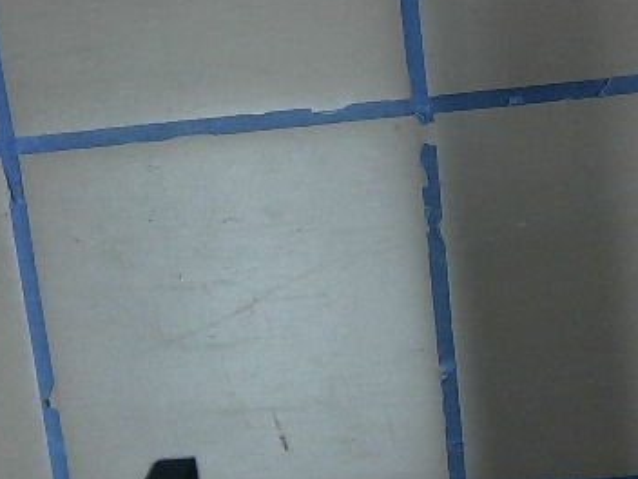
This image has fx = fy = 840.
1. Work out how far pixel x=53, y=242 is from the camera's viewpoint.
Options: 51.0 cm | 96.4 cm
51.0 cm
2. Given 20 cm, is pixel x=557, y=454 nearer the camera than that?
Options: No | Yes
No
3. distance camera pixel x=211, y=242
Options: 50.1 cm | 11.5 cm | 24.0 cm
50.1 cm
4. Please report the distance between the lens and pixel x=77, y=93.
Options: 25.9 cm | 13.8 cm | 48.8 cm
48.8 cm
